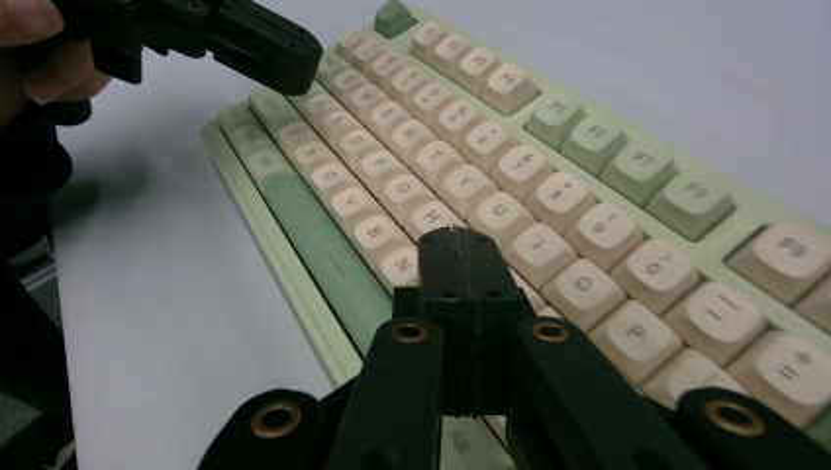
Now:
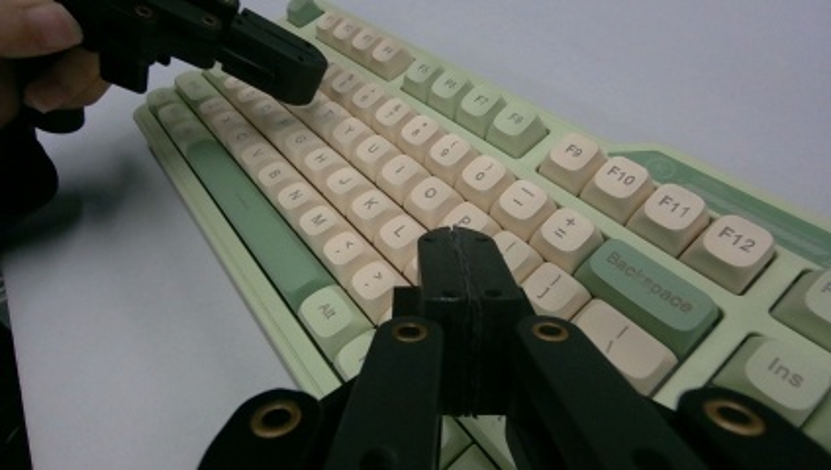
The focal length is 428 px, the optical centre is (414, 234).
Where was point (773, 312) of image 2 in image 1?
out of view
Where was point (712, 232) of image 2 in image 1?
out of view
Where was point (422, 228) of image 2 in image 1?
hidden
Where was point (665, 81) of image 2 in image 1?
out of view
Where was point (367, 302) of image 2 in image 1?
hidden
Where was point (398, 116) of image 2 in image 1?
[530, 170]
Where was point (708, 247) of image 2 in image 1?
out of view
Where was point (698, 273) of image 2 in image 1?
out of view
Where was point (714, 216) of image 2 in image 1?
out of view
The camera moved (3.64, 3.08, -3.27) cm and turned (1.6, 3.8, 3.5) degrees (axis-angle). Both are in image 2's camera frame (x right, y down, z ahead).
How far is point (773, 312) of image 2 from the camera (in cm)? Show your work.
Same point in image 1: out of view, so can't triangulate
Depth ~ 11.7 cm
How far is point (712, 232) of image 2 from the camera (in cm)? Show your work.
Same point in image 1: out of view, so can't triangulate
Depth ~ 12.3 cm
